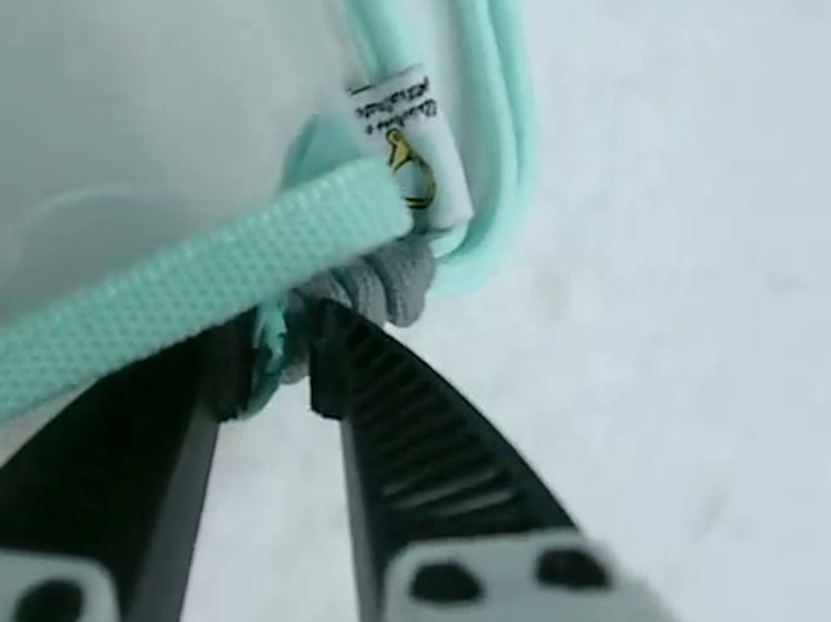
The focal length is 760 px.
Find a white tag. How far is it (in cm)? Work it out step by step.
Pixel: (395, 112)
Endpoints: (384, 82), (448, 228)
Size in pixels = √((448 − 384)² + (228 − 82)²) = 159 px
Actual size ≈ 3.4 cm
Depth = focal length × actual size ÷ size in pixels = 760 × 3.4 ÷ 159 = 16.3 cm
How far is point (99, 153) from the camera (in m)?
0.14
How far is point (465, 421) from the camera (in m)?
0.10
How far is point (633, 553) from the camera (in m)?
0.17
